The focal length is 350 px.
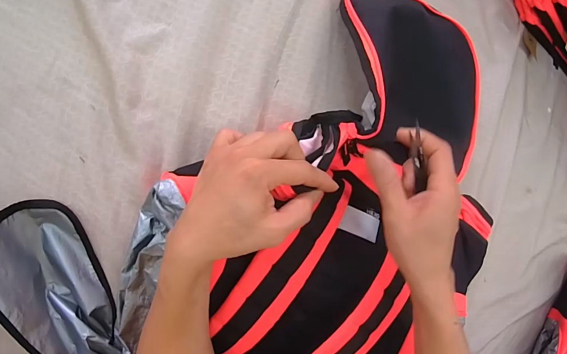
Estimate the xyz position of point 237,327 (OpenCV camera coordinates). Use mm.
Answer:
(-54, 174, 377)

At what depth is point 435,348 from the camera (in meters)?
0.295

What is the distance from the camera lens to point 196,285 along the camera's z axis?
0.996 ft

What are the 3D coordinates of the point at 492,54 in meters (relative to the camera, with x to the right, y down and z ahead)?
(0.371, -0.214, 0.517)

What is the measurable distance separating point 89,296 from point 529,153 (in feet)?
2.576

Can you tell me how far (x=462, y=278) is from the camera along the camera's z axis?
480 mm

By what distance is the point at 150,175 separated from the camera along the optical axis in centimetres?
37.9

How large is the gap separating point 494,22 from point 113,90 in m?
0.628

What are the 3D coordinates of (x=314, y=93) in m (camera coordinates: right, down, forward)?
(0.038, -0.104, 0.426)

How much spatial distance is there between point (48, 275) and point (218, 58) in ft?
1.112

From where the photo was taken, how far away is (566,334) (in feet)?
1.929

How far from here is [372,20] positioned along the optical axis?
0.360 m

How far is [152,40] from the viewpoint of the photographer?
360 mm

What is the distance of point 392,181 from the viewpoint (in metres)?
0.295

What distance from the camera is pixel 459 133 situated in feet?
1.532
